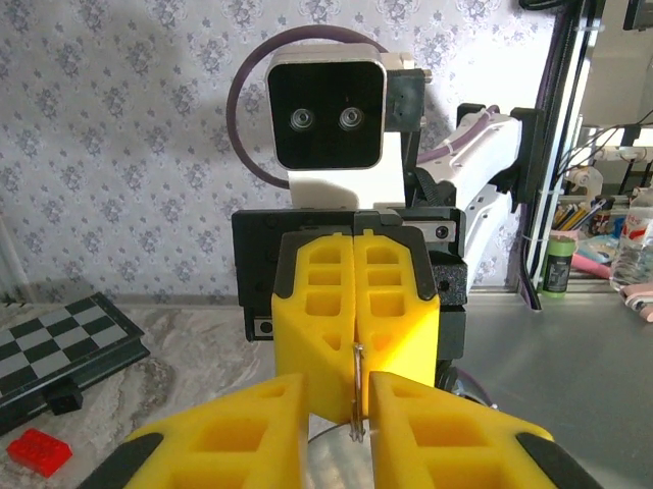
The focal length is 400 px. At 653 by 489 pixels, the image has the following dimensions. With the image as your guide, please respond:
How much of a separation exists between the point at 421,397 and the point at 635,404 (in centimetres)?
60.9

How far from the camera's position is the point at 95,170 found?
71.6 centimetres

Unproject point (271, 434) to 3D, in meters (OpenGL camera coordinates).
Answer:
(-0.010, -0.031, -0.065)

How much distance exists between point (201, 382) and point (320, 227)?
493mm

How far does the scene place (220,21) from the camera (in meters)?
0.60

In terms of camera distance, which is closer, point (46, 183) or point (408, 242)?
point (408, 242)

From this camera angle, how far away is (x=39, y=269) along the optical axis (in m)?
0.81

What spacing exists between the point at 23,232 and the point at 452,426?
3.096 ft

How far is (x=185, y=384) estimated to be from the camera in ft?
1.86

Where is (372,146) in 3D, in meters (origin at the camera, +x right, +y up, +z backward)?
(0.016, 0.038, -0.153)

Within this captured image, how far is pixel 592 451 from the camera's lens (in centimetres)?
46.0

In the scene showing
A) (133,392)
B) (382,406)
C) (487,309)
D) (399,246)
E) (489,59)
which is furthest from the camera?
(487,309)

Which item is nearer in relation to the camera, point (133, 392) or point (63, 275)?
point (133, 392)

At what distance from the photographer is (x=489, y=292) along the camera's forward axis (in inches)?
29.73

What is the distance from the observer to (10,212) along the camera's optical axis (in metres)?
0.76

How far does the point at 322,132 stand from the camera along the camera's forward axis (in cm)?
15.0

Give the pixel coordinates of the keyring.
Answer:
[356, 391]

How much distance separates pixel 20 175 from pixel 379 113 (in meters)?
0.83
